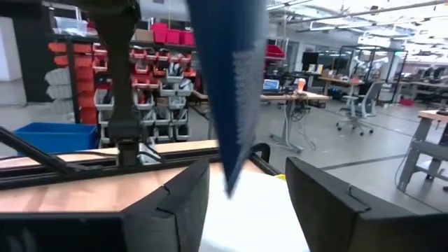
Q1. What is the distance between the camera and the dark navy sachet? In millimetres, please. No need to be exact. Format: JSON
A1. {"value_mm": 70}

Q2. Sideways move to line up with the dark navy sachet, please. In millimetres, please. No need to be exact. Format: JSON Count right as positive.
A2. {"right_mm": -9}

